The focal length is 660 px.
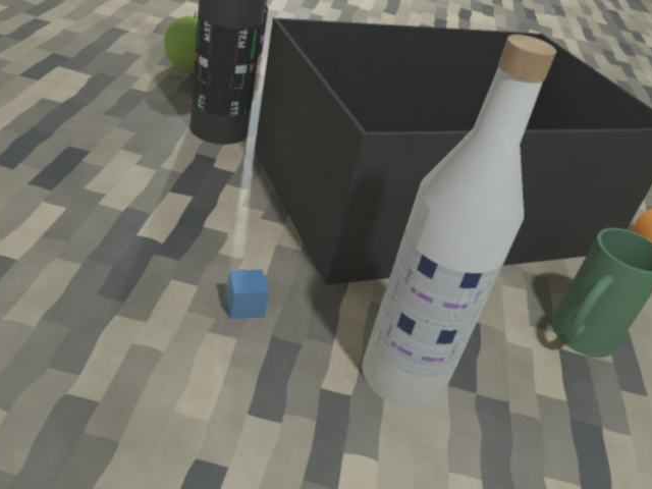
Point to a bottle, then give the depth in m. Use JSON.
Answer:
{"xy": [456, 239], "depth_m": 0.447}

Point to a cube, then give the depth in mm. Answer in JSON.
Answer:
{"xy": [247, 293], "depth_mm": 578}

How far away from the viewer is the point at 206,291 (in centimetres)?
61.4

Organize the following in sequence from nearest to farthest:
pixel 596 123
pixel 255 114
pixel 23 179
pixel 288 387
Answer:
pixel 288 387
pixel 23 179
pixel 596 123
pixel 255 114

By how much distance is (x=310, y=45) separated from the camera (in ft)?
2.520

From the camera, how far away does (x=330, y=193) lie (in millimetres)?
626

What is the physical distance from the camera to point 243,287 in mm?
582

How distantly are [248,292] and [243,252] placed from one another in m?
0.100

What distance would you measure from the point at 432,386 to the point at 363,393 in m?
0.059

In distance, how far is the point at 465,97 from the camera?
2.952ft

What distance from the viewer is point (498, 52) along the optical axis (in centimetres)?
87.2

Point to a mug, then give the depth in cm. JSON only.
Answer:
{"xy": [612, 290], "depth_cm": 59.9}

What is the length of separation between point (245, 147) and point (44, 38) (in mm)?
390

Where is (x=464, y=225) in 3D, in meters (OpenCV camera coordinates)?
(0.092, -0.013, 0.439)

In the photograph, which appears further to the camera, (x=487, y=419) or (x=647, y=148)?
(x=647, y=148)

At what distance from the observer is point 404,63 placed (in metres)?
0.831

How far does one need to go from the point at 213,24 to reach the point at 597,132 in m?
0.428

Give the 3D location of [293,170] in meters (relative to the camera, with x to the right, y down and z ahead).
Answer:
(-0.035, -0.080, 0.711)

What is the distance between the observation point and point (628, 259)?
25.36 inches

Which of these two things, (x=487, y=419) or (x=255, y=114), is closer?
(x=487, y=419)
